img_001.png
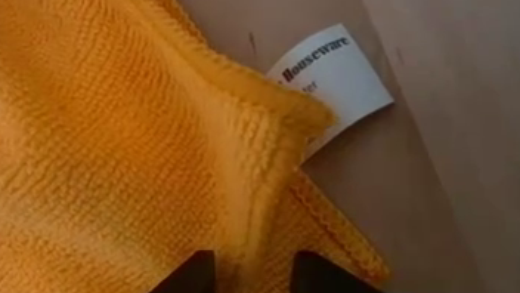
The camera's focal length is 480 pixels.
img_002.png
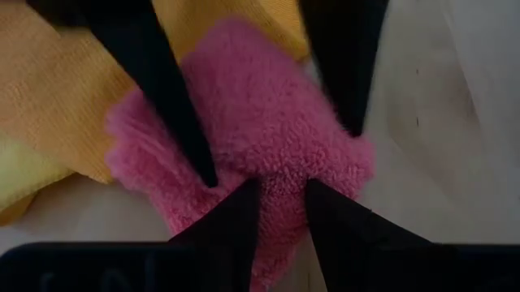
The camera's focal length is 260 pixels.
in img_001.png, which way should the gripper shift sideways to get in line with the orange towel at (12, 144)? left
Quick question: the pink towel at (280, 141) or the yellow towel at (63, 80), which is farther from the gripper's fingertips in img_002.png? yellow towel
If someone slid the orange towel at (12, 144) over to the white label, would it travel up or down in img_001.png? up
